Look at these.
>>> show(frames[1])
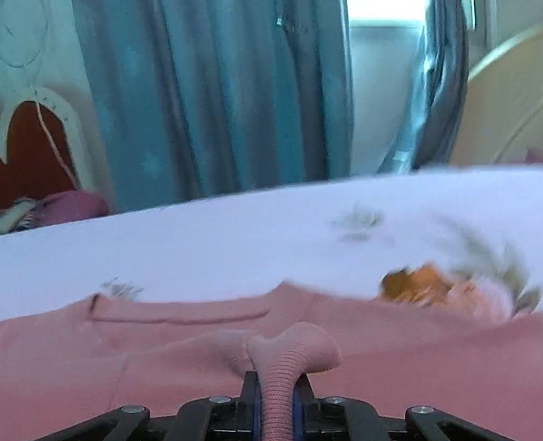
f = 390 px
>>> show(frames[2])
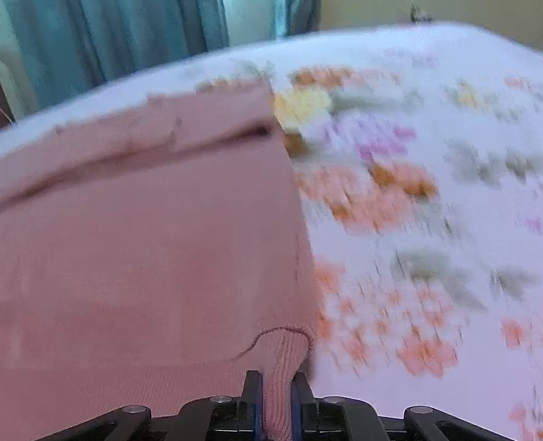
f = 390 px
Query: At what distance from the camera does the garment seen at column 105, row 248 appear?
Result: 12.0 inches.
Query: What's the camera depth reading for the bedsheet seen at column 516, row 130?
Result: 15.6 inches.
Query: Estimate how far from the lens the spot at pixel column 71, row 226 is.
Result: 13.5 inches.
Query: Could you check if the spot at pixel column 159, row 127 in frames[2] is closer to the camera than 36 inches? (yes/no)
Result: Yes.
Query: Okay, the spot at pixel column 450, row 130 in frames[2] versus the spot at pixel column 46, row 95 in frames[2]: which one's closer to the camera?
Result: The spot at pixel column 450, row 130 in frames[2].
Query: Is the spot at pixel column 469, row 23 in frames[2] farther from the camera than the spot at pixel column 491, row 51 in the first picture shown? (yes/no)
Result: Yes.
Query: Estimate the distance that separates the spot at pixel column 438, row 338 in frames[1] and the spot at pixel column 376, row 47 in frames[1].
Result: 46.8 inches.
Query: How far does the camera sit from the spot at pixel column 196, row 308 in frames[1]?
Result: 11.7 inches.
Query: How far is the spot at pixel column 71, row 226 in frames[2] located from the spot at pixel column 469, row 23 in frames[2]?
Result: 74.1 inches.
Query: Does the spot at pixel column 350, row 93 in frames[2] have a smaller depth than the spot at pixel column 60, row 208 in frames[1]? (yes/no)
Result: Yes.
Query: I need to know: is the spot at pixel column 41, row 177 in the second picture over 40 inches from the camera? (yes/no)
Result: No.
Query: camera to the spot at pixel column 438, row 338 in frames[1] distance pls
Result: 9.3 inches.
